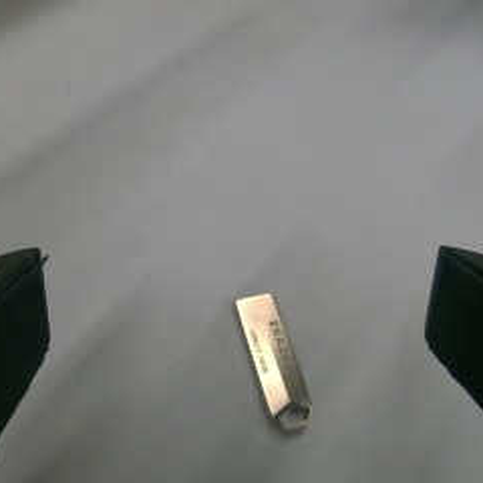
(1) How wide should I open the fingers to get around the metal stick?
Solution: 12 mm
(2) What would a ruler say the metal stick is, lengthwise?
Options: 38 mm | 20 mm
Solution: 38 mm
